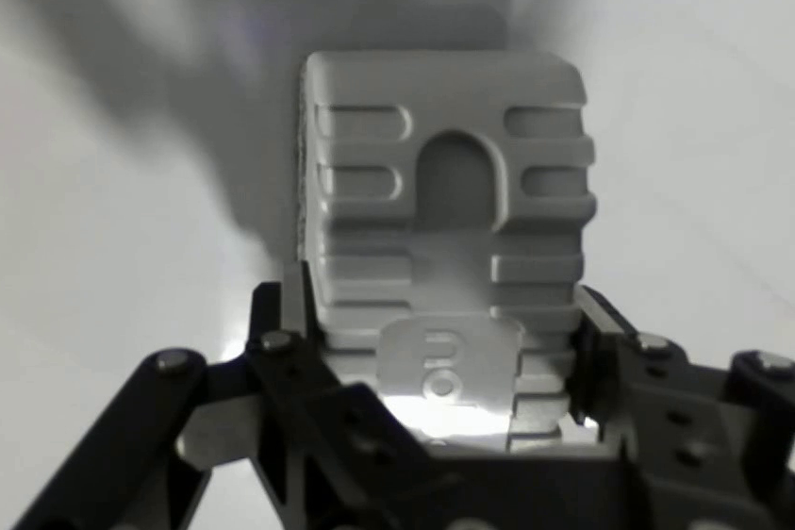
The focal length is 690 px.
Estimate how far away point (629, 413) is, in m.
0.105
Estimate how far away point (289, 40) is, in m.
0.166
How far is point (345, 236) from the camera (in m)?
0.134
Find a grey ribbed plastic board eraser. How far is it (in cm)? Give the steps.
Position in the image: (446, 153)
Endpoints: (447, 52), (447, 424)
Apparent span = 424 - 52 = 372 px
Real span ≈ 7.7 cm
Depth = focal length · real span / apparent span = 690 · 7.7 / 372 = 14.3 cm
